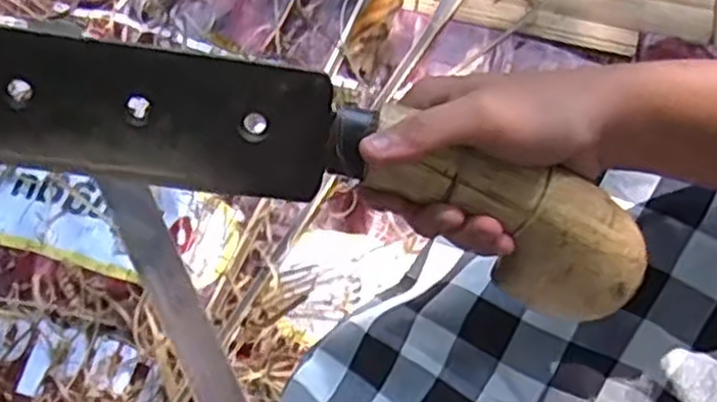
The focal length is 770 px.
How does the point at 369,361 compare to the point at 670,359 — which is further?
the point at 369,361

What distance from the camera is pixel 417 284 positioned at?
55.6 cm

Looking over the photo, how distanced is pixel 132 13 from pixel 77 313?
298 mm

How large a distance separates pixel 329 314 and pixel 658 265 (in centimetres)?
27.6

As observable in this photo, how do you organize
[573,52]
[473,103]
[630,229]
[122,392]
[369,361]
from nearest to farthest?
[473,103] < [630,229] < [369,361] < [122,392] < [573,52]

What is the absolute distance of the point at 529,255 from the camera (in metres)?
0.371

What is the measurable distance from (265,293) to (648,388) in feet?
0.997

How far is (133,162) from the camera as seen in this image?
36.1 cm

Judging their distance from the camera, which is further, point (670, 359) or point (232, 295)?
point (232, 295)

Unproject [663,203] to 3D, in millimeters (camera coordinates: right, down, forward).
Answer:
(173, 1, 441)

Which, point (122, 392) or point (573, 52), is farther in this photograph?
point (573, 52)

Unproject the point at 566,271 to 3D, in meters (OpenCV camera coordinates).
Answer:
(0.100, 0.034, 0.376)

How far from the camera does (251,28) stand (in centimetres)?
75.6

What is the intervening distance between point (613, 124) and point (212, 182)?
18.6cm

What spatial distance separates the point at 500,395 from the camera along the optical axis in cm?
46.1

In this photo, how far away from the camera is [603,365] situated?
0.453 metres

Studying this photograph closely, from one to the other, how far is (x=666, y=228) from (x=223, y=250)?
352mm

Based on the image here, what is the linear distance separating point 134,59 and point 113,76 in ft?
0.042

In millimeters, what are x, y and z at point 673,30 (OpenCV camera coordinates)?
(308, -167, 752)

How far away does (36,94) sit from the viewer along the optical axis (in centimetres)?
34.5

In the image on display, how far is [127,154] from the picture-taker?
0.359 meters

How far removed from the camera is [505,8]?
29.76 inches

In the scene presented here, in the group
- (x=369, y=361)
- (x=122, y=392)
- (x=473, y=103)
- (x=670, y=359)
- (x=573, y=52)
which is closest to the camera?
(x=473, y=103)
